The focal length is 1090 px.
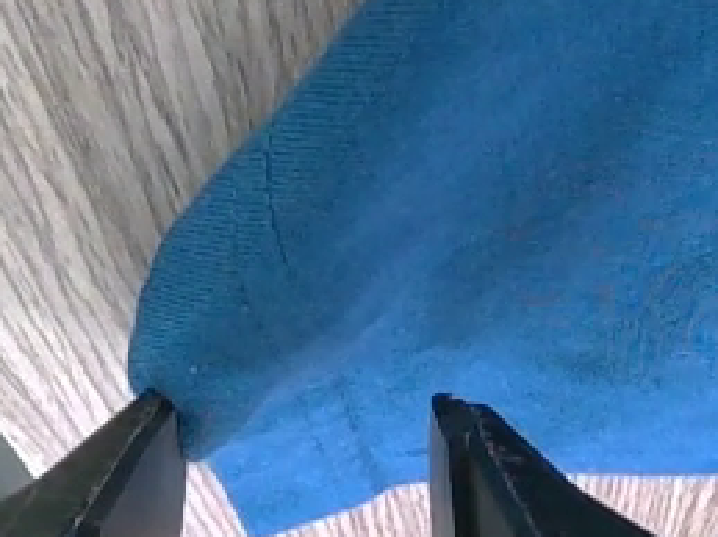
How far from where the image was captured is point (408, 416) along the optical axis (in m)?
0.176

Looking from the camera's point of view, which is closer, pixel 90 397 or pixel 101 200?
pixel 101 200

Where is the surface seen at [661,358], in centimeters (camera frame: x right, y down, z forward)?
(4.4, 1.3, 15.9)

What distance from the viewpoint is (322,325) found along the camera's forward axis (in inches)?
5.66

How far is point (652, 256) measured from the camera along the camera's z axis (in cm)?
14.2

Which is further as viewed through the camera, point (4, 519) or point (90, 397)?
point (90, 397)

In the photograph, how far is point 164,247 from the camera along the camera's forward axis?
5.27 inches

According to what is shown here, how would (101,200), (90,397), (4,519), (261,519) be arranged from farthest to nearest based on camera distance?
(261,519) > (90,397) > (101,200) > (4,519)

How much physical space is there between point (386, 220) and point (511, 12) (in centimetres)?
3.3

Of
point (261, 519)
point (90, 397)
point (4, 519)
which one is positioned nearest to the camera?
point (4, 519)

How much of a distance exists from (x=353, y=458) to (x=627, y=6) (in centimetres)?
9.9

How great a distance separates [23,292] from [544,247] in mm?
69

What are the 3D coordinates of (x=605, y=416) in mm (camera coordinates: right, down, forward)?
(39, 24, 173)

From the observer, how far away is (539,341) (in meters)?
0.157

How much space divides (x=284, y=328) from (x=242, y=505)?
0.062 meters

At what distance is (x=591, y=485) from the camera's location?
0.697ft

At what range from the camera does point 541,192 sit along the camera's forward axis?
13.1 cm

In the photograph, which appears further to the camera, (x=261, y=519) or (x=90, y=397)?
(x=261, y=519)

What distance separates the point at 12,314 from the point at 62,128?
0.123 ft

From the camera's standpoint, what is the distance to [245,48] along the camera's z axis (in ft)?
0.375

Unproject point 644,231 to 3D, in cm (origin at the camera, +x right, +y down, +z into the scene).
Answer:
(3.6, -0.5, 13.7)

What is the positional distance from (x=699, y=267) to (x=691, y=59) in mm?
40

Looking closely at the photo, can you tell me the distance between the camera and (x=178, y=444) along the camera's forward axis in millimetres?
139
